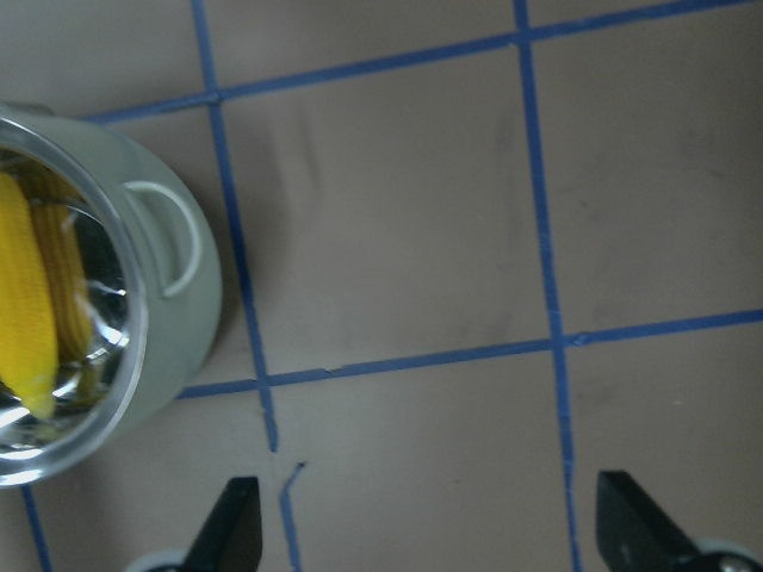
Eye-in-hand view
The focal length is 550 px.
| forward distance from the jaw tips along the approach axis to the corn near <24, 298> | 22.5 cm |
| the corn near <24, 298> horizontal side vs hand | left |
